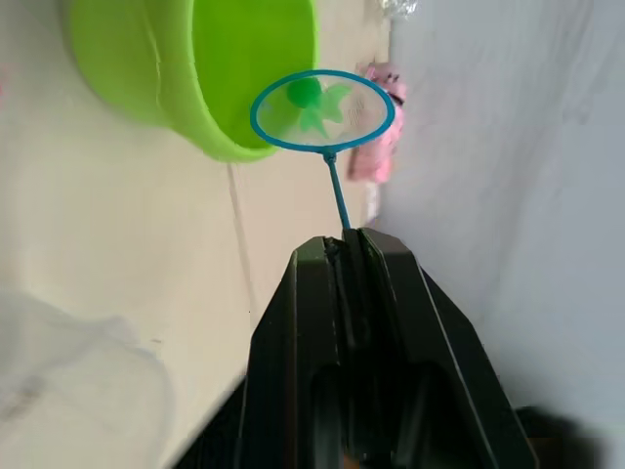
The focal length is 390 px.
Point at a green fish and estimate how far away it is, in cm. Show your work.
Location: (305, 93)
Endpoints: (288, 98), (341, 113)
Apparent size = √((341 - 288)² + (113 - 98)²) = 55 px
Actual size ≈ 3.0 cm
Distance from the camera = focal length × actual size / apparent size = 390 × 3.0 / 55 = 21.3 cm
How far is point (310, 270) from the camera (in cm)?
7.1
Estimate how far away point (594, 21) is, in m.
0.52
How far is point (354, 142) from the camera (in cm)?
18.6
